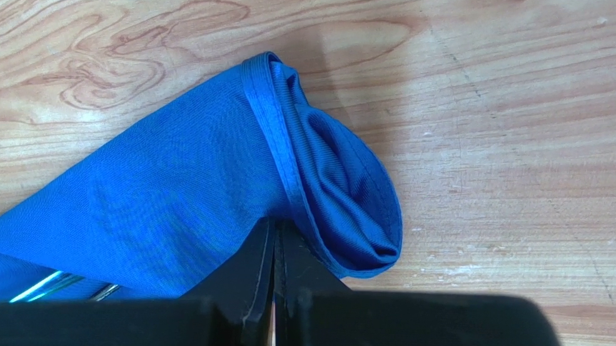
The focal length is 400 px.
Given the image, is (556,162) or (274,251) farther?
(556,162)

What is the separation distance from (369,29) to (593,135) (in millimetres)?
77

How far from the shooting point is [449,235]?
0.488ft

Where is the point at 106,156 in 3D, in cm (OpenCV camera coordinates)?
(-7.6, -0.6, 14.6)

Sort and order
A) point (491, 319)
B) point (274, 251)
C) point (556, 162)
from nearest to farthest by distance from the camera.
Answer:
point (491, 319) → point (274, 251) → point (556, 162)

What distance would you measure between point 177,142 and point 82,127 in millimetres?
50

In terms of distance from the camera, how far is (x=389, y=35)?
0.130 m

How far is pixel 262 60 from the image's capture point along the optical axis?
12.2cm

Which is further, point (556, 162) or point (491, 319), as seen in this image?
point (556, 162)

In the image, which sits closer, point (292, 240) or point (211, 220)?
point (292, 240)

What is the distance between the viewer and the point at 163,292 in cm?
15.3

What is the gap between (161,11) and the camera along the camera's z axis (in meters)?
0.137

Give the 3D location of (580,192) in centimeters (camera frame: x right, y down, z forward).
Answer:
(8.9, 0.7, 13.8)

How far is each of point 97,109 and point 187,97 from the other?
0.146ft

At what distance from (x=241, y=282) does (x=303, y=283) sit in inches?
0.53

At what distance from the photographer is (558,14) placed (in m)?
0.123

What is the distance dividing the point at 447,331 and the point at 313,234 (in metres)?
0.095

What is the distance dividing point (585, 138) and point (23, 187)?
0.216m

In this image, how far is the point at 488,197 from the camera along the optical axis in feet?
0.468

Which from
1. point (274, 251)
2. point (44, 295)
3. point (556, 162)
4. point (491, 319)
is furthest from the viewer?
point (44, 295)

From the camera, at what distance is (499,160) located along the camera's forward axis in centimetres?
13.8

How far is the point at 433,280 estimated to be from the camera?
0.509 feet

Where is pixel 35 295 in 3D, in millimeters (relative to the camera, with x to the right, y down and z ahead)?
(-124, 56, 171)
